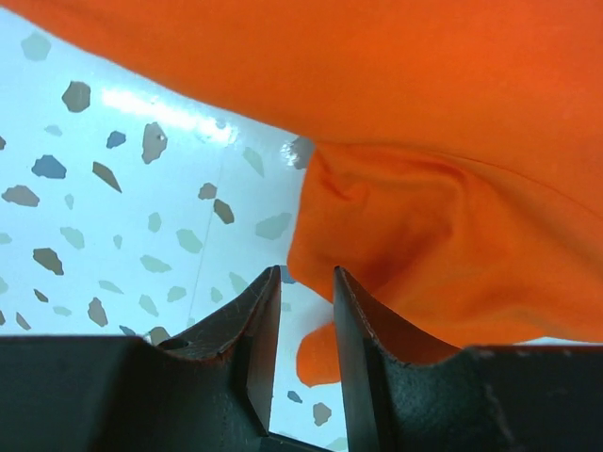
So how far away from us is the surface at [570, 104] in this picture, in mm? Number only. 143
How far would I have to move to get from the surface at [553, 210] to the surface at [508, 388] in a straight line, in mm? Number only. 149
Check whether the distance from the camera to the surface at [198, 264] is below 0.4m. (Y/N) Y
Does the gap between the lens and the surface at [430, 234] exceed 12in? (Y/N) N
